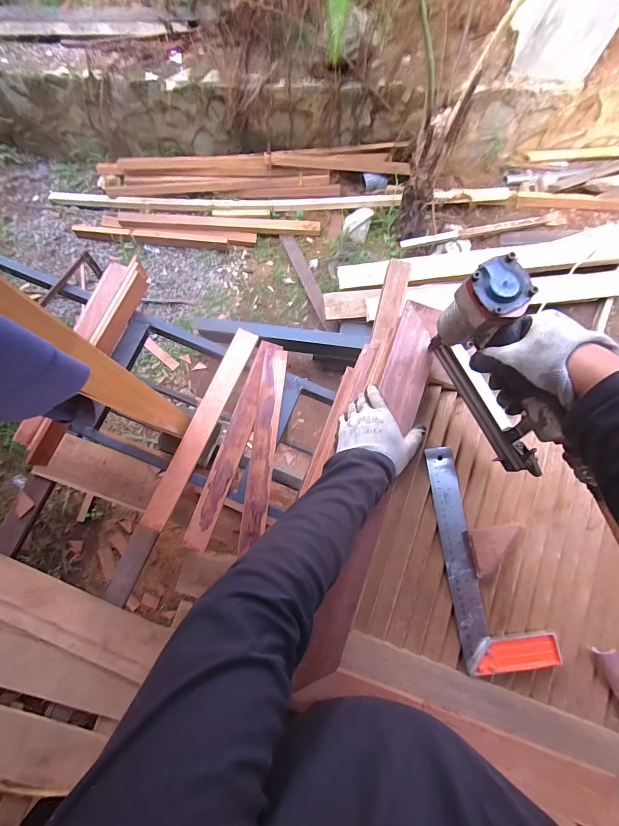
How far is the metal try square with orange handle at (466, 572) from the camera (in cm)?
45.8
